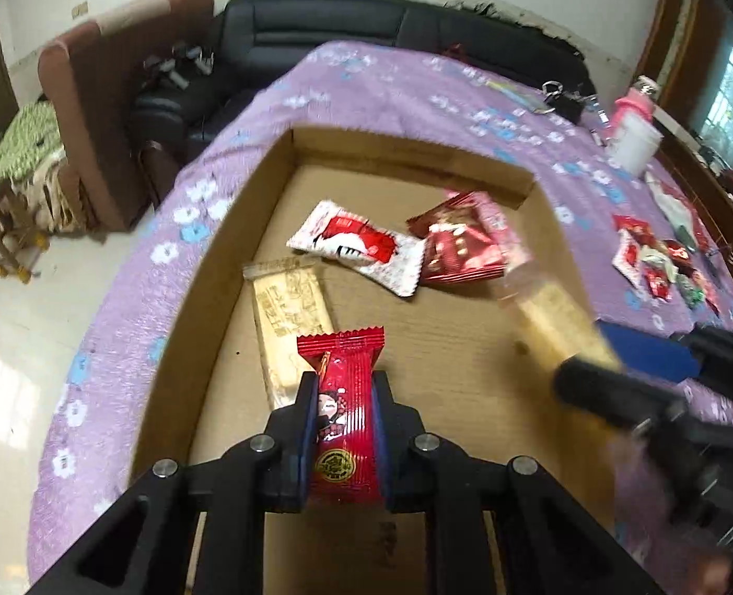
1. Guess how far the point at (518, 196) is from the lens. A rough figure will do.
Somewhere near 24 cm.
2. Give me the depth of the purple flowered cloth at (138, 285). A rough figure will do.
The purple flowered cloth at (138, 285) sits about 16 cm away.
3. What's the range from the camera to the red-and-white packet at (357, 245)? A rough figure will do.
Maybe 18 cm.
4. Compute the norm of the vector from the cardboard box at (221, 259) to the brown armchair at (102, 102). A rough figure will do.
About 115 cm.
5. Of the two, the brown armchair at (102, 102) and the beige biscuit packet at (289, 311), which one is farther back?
The more distant is the brown armchair.
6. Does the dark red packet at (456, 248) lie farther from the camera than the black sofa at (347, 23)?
No.
